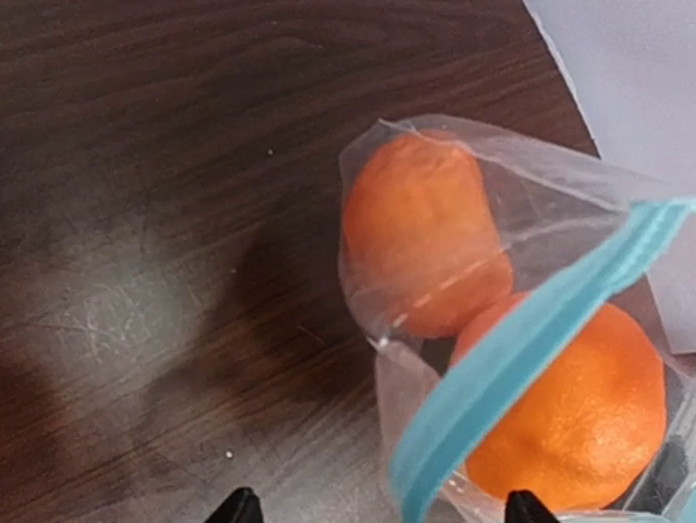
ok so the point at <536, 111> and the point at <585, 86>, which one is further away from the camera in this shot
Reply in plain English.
It would be the point at <585, 86>.
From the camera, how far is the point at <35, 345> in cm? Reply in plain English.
It's 19.6 cm away.
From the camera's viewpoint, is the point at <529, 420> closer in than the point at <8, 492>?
yep
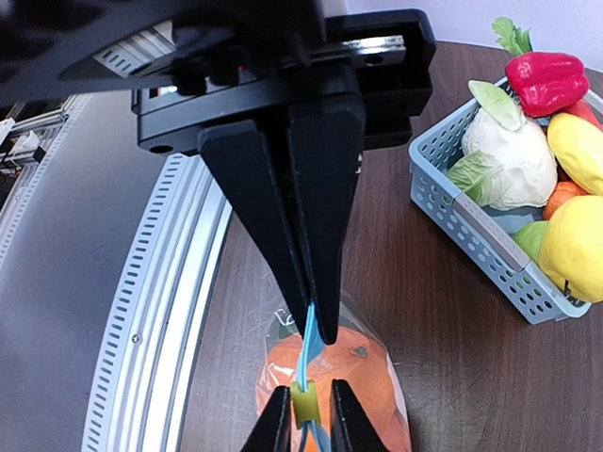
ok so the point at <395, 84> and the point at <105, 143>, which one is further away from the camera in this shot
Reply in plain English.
It would be the point at <105, 143>.
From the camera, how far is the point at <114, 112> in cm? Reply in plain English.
It's 52.2 cm away.
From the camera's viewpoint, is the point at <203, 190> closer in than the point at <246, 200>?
nope
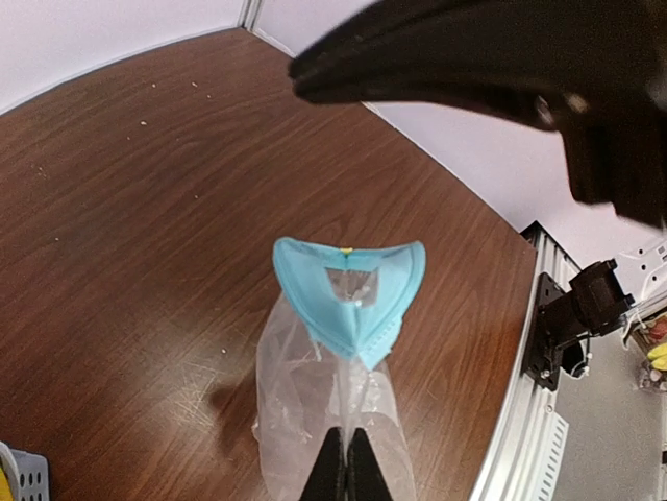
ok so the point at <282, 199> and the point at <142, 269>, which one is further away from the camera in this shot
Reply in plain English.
It would be the point at <282, 199>.
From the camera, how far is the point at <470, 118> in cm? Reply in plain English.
It's 51.7 cm away.
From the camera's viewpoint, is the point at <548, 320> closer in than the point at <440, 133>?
yep
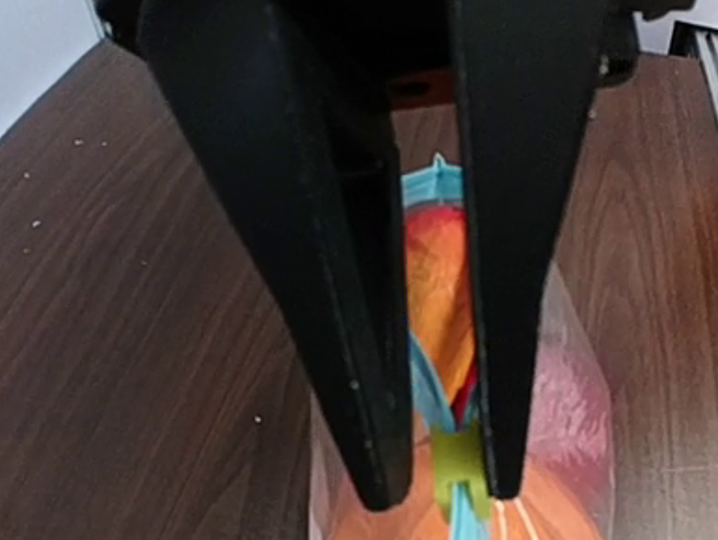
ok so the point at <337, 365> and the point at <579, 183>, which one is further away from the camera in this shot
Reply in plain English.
It would be the point at <579, 183>.
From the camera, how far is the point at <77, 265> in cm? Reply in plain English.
It's 43.9 cm away.
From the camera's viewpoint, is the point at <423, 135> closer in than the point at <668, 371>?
nope
